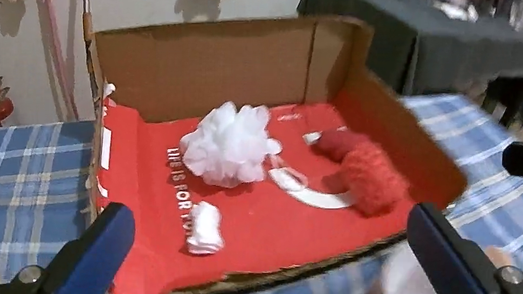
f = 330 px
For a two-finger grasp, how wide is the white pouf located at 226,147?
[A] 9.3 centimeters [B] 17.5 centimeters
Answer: [A] 9.3 centimeters
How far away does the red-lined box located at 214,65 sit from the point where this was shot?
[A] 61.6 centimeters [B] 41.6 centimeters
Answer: [B] 41.6 centimeters
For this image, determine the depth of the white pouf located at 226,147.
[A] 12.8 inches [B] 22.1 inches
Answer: [A] 12.8 inches
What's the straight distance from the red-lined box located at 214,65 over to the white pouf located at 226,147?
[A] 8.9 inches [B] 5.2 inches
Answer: [B] 5.2 inches
